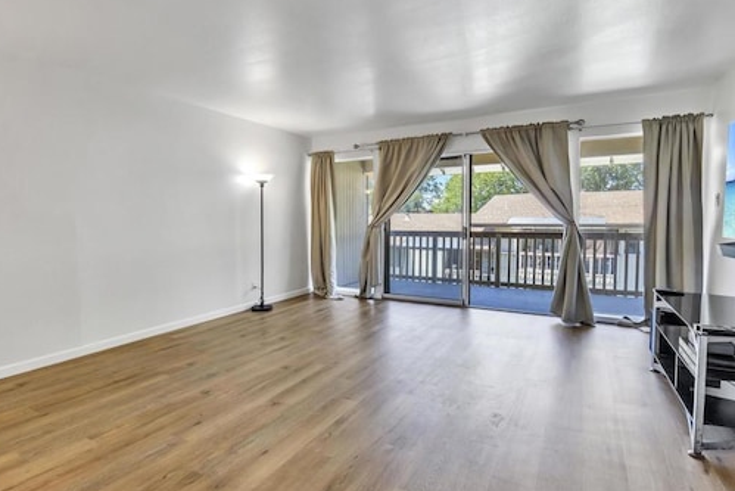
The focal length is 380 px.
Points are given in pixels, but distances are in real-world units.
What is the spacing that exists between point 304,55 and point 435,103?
1653 mm

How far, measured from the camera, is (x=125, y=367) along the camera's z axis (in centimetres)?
302

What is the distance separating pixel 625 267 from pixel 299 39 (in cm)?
438

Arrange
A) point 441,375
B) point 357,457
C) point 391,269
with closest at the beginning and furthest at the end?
point 357,457
point 441,375
point 391,269

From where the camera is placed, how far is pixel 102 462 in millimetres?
1903

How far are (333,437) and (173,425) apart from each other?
904mm

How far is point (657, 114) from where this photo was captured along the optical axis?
351cm

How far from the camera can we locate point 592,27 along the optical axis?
2220 millimetres

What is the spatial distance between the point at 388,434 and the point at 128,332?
8.88 ft

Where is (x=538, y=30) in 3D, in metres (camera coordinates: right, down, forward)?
(1.07, -1.35, 2.27)

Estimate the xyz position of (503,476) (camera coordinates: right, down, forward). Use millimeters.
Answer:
(594, 999, 1714)

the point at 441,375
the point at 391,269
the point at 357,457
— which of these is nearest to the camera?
the point at 357,457

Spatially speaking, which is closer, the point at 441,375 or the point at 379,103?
the point at 441,375

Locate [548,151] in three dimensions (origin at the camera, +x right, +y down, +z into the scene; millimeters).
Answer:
(1928, -1010, 3938)

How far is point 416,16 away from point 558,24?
0.88m

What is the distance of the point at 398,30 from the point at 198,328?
11.0 ft

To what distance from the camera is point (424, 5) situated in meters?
2.00

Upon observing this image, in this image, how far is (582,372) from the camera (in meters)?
2.78

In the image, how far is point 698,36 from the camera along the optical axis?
233cm

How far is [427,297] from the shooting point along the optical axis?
5.12 meters

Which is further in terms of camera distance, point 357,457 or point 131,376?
point 131,376

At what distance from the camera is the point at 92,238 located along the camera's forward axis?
3.27 m

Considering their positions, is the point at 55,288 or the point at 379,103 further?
the point at 379,103
